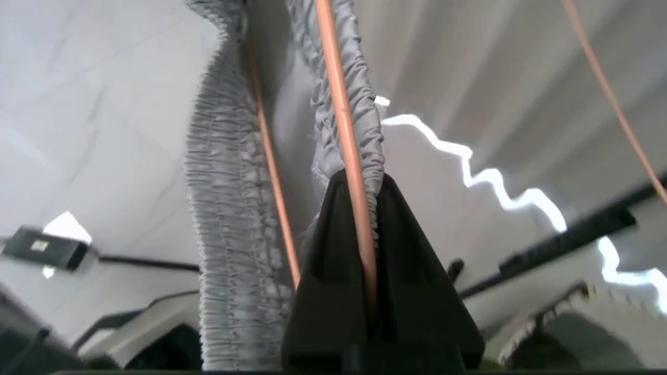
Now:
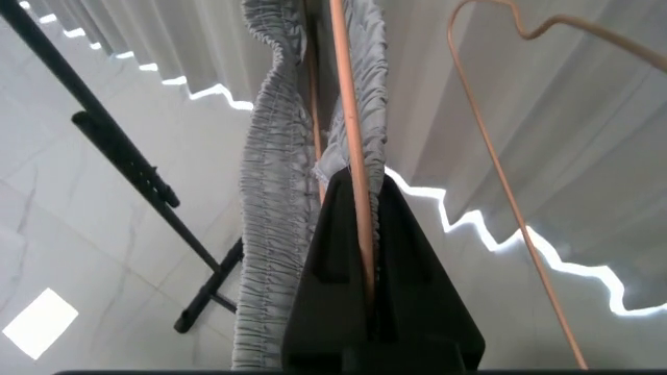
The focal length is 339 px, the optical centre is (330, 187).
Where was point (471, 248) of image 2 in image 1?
[487, 204]
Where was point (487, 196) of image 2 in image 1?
[506, 156]
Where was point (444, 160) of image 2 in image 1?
[476, 117]
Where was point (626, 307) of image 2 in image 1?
[617, 273]
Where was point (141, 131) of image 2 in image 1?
[201, 60]
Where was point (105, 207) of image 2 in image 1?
[164, 117]
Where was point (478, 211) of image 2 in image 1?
[497, 170]
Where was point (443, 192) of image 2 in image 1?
[469, 150]
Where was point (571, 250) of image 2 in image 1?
[577, 214]
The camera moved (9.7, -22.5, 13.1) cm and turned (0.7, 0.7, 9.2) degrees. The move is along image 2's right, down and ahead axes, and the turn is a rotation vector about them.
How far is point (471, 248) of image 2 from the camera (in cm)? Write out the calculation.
Match in image 1: (487, 204)
Lens distortion: small
Corrected for the turn = (487, 204) rotated by (-0.7, -0.7, -9.2) degrees = (483, 183)
Parallax in y = 183 - 248 = -65 px
Pixels from centre = 183 - 187 = -4 px
Depth = (focal length * move down - pixels from centre * move ahead) / parallax = (339 * (-22.5) - (-4) * 13.1) / (-65) = (-7627.5 - (-52.4)) / (-65) = -7575.1 / (-65) = 116.5 cm
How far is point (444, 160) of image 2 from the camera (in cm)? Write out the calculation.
Match in image 1: (476, 117)
Lens distortion: small
Corrected for the turn = (476, 117) rotated by (-0.7, -0.7, -9.2) degrees = (458, 100)
Parallax in y = 100 - 160 = -60 px
Pixels from centre = 100 - 187 = -87 px
Depth = (focal length * move down - pixels from centre * move ahead) / parallax = (339 * (-22.5) - (-87) * 13.1) / (-60) = (-7627.5 - (-1139.7)) / (-60) = -6487.8 / (-60) = 108.1 cm
